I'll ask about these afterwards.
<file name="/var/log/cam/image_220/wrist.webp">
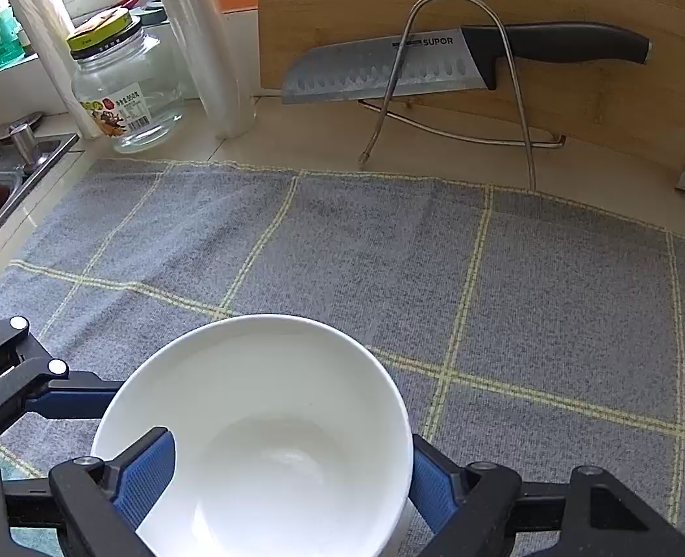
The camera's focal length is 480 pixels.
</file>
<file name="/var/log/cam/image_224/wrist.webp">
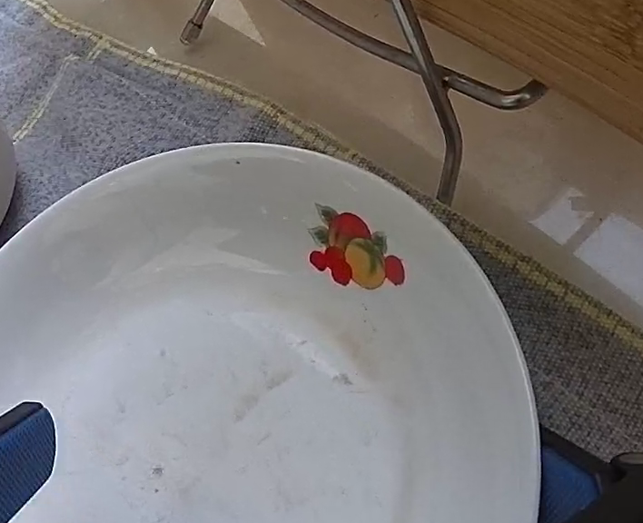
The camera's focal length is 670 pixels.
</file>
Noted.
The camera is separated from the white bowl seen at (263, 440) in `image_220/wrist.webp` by sixteen centimetres.
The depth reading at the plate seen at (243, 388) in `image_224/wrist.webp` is eighteen centimetres.
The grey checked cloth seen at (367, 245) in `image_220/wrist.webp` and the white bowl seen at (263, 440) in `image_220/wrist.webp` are twenty centimetres apart.
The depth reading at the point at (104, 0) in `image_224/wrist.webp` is thirty-one centimetres.
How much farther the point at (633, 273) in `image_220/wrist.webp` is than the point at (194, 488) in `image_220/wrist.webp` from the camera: fourteen centimetres.
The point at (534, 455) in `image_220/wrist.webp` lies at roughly twenty-three centimetres from the camera.
